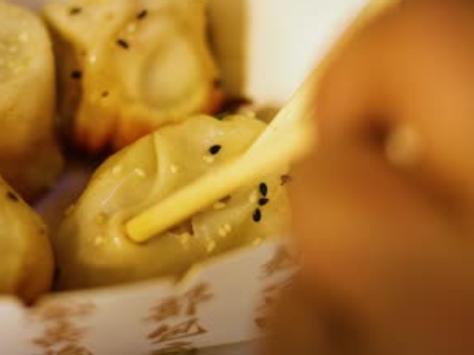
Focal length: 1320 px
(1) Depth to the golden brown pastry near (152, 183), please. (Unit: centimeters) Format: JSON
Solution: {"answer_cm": 31.0}
